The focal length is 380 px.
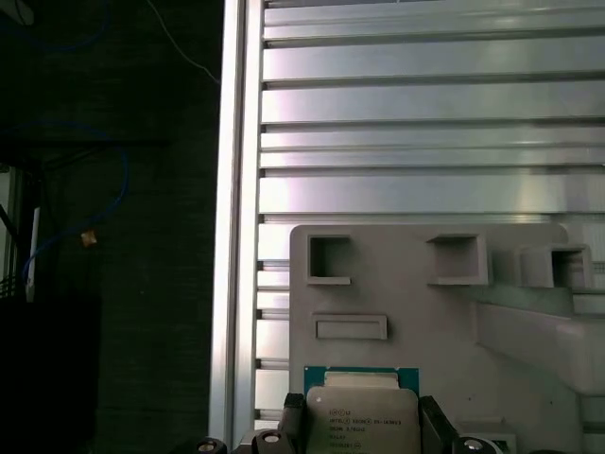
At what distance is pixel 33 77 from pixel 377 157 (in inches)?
58.40

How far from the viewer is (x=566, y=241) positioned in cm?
29.0

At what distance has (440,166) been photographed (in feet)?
1.019

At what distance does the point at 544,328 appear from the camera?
18.2cm

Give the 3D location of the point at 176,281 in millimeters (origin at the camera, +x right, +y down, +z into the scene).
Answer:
(-393, 155, 1160)

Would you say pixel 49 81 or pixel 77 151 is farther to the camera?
pixel 49 81

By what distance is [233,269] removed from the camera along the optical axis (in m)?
0.316

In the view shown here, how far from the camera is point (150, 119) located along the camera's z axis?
1235mm

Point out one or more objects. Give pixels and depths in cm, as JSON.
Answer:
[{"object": "grey tray", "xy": [426, 311], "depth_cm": 29.0}, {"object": "cpu", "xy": [361, 426], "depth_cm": 11.7}]

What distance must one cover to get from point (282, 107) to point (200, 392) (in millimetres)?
1014

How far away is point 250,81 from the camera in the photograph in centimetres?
33.2

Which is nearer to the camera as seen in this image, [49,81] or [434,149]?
[434,149]

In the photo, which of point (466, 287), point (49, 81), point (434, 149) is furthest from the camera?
point (49, 81)

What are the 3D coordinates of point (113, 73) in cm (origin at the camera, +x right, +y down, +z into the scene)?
(-64.7, -54.2, 126.9)

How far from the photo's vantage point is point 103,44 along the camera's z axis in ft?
4.220

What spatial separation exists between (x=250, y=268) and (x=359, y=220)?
0.100m

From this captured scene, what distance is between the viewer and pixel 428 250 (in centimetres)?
29.6

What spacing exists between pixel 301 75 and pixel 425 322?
233mm
